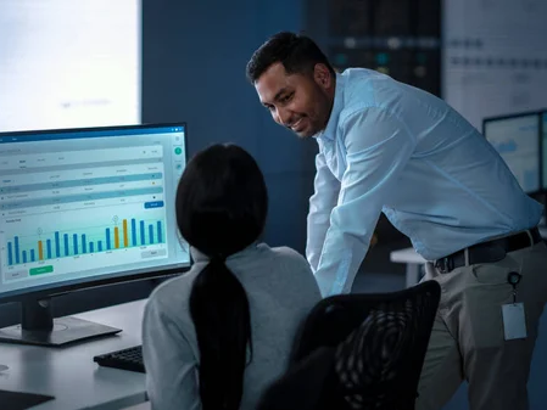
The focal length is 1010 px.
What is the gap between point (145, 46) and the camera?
142 inches

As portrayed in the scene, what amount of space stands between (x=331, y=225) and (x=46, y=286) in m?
0.72

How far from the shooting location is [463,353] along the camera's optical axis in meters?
2.69

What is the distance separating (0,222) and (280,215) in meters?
2.14

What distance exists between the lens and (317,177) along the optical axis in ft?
9.05

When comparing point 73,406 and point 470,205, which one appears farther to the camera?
point 470,205

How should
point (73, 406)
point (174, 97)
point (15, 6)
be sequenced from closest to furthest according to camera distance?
point (73, 406) → point (15, 6) → point (174, 97)

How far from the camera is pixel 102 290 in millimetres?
3321

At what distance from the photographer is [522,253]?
105 inches

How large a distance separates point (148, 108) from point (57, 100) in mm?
431

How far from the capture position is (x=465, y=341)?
2667 mm

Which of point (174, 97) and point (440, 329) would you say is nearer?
point (440, 329)

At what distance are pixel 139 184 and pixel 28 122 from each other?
735mm

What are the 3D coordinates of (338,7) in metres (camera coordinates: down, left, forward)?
(-1.15, -0.38, 5.86)

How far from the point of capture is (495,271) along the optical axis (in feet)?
8.66

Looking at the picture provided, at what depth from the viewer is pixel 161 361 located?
5.79 feet

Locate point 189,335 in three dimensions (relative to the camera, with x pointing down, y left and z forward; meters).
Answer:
(0.23, 0.15, 1.77)

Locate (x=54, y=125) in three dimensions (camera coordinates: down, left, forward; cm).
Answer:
(-26, 71, 327)

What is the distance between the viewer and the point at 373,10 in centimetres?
600

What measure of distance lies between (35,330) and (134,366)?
0.41 metres

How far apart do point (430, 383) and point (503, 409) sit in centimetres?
21

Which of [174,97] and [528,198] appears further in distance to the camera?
[174,97]

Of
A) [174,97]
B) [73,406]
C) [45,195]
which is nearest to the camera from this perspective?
[73,406]
